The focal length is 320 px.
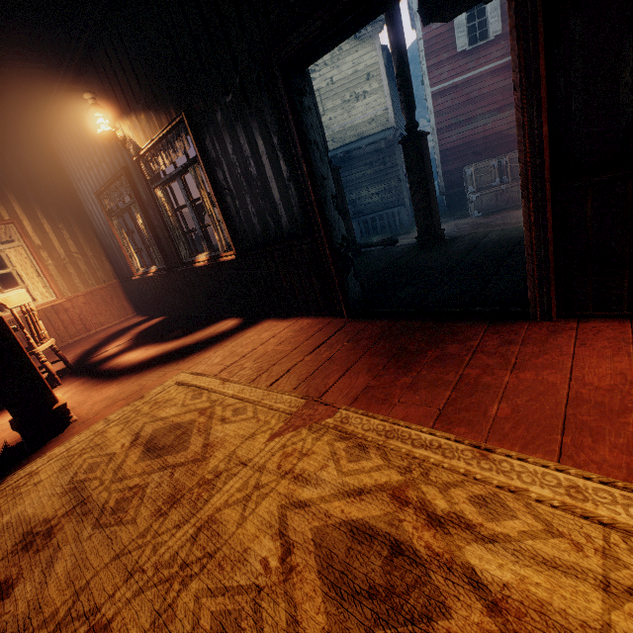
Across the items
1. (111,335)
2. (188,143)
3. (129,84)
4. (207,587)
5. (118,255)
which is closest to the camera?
(207,587)

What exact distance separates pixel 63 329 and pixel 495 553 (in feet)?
25.5

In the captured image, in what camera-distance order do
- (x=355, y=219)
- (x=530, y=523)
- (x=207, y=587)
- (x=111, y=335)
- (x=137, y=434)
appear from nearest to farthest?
(x=530, y=523) → (x=207, y=587) → (x=137, y=434) → (x=111, y=335) → (x=355, y=219)

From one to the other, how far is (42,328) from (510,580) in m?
5.11

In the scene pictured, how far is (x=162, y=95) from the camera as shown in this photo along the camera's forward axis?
3.62 m

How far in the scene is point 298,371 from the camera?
2.46 metres

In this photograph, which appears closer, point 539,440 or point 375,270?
point 539,440

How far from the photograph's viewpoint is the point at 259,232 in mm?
3607

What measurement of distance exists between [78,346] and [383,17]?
15.3 meters

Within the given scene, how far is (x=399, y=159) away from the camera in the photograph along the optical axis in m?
12.5

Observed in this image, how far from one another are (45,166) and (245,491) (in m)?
7.76

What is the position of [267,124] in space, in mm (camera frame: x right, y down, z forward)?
(-450, -1768, 2908)

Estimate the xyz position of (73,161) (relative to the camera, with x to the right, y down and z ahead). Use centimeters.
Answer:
(-455, -290, 593)

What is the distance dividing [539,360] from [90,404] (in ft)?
12.2

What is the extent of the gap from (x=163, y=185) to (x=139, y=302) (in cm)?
334

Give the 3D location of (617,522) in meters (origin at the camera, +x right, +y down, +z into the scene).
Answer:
(0.89, 0.61, 0.94)

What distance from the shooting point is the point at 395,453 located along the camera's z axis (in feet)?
4.65

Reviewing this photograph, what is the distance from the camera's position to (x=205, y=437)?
6.39 ft

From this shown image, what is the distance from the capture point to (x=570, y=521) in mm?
975

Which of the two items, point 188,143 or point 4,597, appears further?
point 188,143

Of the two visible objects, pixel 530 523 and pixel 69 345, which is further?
pixel 69 345

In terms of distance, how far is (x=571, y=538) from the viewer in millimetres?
935

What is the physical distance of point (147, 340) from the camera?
474 centimetres
